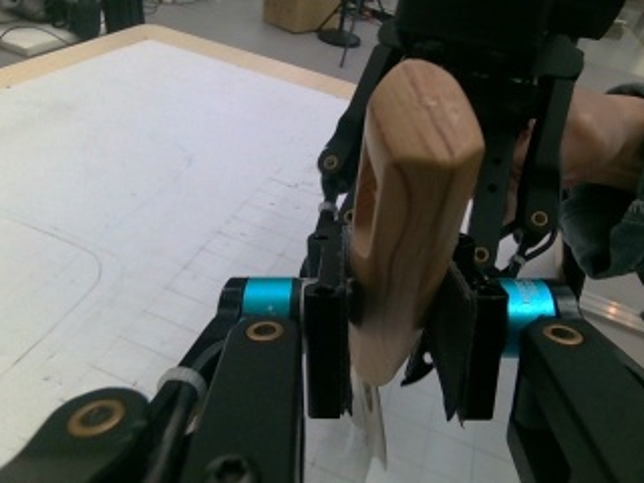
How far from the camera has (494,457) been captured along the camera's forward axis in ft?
0.696

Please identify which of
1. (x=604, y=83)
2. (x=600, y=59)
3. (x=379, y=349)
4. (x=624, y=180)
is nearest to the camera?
(x=379, y=349)

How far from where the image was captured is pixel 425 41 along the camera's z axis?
0.136 meters

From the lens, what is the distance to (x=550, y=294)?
0.081m

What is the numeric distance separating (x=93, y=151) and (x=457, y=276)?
352 millimetres

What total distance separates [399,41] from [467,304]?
114 mm

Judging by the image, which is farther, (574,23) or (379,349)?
(574,23)

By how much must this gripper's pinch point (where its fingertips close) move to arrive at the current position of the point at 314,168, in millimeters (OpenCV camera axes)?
(-22, -71, 276)

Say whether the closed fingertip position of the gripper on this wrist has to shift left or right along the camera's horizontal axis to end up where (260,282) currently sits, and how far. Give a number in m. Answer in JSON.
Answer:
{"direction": "left", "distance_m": 0.028}

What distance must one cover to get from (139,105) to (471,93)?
0.365 meters

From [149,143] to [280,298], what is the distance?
1.101ft

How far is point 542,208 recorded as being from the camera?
5.55 inches

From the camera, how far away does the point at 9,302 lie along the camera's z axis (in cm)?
23.9

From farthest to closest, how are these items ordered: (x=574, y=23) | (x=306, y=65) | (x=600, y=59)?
1. (x=600, y=59)
2. (x=306, y=65)
3. (x=574, y=23)

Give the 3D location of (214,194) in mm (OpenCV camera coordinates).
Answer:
(-82, -36, 338)

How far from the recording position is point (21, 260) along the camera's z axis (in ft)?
0.859

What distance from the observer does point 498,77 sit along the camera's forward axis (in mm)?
143

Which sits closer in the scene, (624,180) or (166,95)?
(624,180)

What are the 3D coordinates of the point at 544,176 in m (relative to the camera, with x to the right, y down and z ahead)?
(0.075, -0.022, 0.142)

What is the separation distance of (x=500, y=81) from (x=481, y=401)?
0.111 m

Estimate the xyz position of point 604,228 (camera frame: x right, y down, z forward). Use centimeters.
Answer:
(17.4, -0.8, 25.8)

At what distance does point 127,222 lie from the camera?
0.300m

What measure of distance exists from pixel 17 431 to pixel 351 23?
3.196 meters

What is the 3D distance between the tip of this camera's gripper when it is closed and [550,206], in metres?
0.069

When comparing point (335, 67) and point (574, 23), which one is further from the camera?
point (335, 67)

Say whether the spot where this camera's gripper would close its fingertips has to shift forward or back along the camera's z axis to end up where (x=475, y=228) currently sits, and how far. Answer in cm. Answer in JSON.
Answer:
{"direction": "forward", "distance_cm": 3.1}

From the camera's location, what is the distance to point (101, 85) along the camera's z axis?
1.446ft
